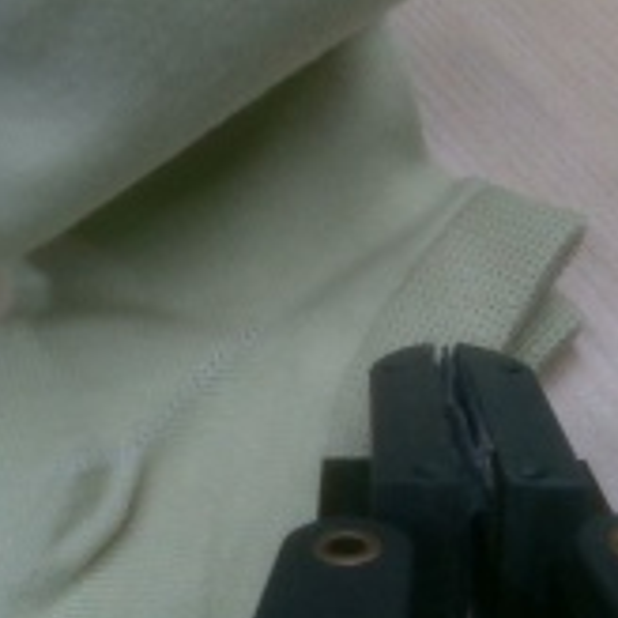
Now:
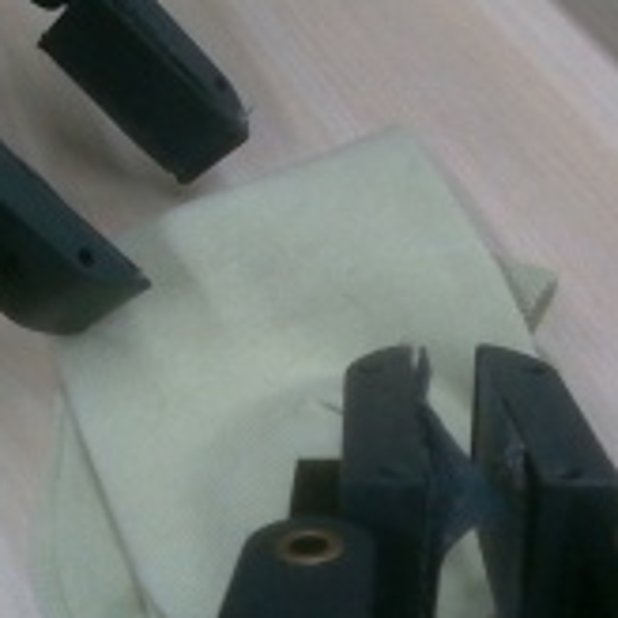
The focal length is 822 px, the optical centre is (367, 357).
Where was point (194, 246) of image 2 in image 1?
moved
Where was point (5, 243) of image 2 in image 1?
moved
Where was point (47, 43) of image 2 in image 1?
moved
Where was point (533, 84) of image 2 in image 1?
out of view
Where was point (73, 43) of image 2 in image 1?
moved
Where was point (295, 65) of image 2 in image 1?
out of view
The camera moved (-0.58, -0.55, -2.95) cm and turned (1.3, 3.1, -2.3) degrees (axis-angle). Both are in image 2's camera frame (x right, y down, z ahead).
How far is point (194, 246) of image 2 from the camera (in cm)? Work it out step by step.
Match in image 1: it moved, so can't triangulate
Estimated depth ≈ 16.3 cm
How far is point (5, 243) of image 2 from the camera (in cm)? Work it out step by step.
Match in image 1: it moved, so can't triangulate
Estimated depth ≈ 12.9 cm
